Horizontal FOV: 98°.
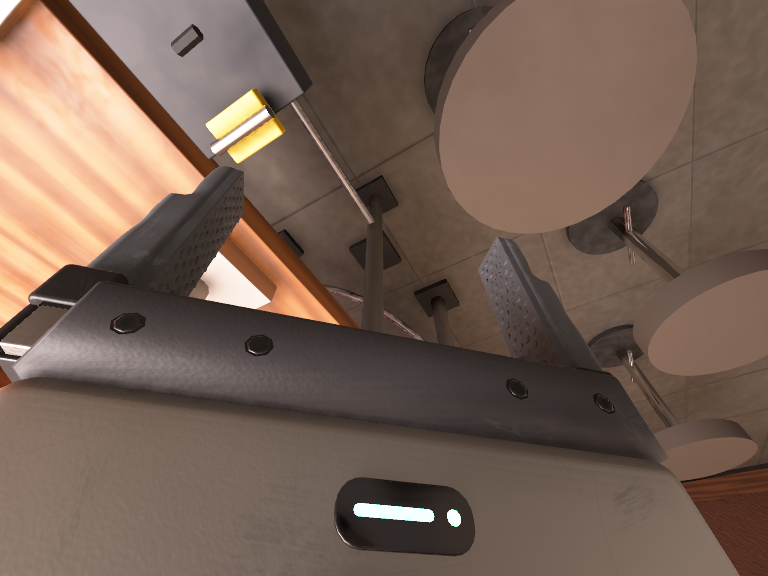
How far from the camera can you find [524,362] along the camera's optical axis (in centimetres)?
7.4

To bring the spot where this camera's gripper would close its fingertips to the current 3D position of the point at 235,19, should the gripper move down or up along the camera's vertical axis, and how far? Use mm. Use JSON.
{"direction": "up", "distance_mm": 184}

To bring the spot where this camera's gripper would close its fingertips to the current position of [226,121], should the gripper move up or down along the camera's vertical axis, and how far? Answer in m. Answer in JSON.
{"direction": "up", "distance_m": 0.118}

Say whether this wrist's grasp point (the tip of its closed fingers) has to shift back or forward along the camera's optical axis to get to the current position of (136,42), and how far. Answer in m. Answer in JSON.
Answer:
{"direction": "forward", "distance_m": 0.124}

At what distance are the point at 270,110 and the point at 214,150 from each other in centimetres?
6.3

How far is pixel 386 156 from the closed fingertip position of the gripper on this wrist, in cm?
126.1

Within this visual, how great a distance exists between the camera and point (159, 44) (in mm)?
275

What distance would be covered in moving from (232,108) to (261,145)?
0.116 ft

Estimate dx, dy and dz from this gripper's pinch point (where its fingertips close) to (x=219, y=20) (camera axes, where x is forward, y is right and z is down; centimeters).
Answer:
(11.6, -12.5, -18.3)

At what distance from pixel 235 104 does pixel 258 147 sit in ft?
0.122

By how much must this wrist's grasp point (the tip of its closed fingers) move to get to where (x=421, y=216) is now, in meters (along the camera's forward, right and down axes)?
(1.329, 0.170, -0.286)

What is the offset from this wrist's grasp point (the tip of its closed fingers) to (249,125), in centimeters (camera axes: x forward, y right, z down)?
(13.6, -11.0, -11.0)

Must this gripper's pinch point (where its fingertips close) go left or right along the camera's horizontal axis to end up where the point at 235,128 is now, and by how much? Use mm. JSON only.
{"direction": "left", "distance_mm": 123}

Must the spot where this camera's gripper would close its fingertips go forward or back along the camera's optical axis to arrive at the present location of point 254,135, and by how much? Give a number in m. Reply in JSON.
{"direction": "forward", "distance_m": 0.152}

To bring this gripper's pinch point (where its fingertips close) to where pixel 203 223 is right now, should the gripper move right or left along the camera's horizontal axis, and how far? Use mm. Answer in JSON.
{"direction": "left", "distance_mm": 51}

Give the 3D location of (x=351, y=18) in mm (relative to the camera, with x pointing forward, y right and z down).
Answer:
(1046, -101, -838)

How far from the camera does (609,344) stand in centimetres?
198.7

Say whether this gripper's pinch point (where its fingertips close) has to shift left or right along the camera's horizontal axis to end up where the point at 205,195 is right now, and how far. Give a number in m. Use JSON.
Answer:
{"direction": "left", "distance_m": 0.055}

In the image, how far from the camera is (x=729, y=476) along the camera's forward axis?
10.275ft

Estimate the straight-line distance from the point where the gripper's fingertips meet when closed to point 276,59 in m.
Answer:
0.227
